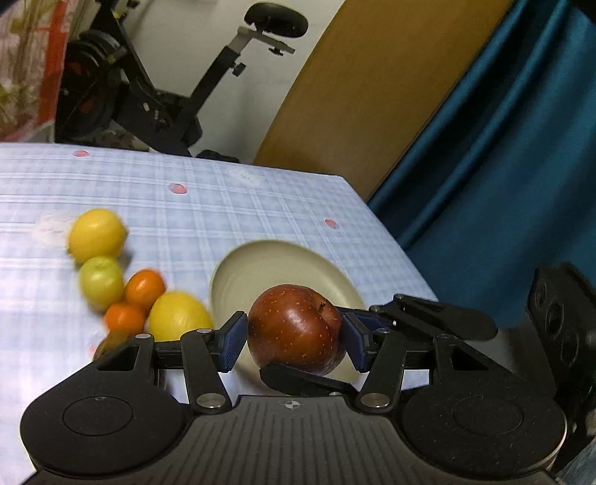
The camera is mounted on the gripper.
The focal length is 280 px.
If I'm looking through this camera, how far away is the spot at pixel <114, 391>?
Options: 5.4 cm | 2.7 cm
5.4 cm
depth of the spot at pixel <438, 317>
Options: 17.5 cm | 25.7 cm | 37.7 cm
17.5 cm
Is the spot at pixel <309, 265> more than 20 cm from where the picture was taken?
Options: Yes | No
Yes
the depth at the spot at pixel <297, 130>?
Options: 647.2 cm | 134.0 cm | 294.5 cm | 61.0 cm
61.0 cm
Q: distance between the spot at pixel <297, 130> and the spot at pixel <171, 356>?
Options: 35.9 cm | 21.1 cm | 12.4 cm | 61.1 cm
61.1 cm
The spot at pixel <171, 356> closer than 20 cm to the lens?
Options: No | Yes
Yes
